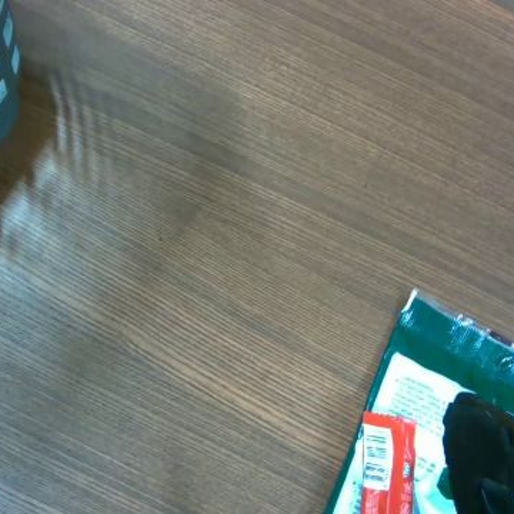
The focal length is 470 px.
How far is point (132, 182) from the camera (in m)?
0.306
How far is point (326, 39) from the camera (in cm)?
35.4
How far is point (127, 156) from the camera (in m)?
0.311
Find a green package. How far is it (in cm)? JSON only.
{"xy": [450, 357], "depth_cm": 29.3}
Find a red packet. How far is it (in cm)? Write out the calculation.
Pixel: (389, 454)
Edges: (364, 462), (415, 463)
Apparent span = √((415 − 364)² + (463 − 462)²) = 51 px
Physical span ≈ 3.1 cm
Depth = focal length × physical span / apparent span = 470 × 3.1 / 51 = 28.6 cm
